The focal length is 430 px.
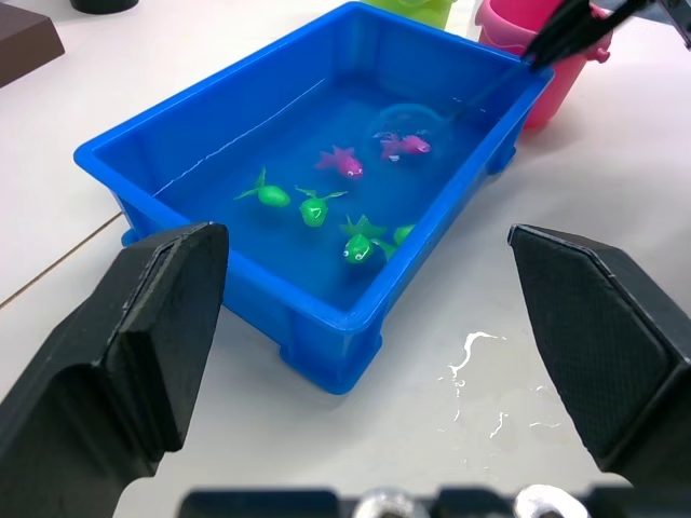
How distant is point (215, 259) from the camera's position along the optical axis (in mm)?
89

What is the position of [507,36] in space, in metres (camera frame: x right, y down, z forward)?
(0.140, -0.181, 0.353)

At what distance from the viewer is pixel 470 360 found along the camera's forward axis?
0.863 ft

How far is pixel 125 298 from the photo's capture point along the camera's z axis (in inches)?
2.41

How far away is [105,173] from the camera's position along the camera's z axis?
0.22 metres

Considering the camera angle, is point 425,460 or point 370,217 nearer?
point 425,460

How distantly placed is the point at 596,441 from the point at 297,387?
190 mm

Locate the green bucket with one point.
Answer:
(415, 8)

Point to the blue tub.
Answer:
[216,131]

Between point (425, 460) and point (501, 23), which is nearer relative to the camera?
point (425, 460)

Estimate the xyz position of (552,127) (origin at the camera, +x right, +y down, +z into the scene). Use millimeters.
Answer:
(211, -124, 422)

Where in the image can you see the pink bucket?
(513, 43)

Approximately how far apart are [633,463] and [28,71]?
0.57 m

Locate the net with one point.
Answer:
[408, 112]

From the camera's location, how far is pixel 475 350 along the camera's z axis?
10.53 inches

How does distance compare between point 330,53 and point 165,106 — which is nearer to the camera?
point 165,106

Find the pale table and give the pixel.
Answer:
[162,66]

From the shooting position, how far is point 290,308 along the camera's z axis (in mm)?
184

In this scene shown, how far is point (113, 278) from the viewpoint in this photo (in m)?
0.07

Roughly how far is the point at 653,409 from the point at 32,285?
12.81 inches

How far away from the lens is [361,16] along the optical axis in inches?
15.24

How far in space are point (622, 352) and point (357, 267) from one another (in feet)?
0.71
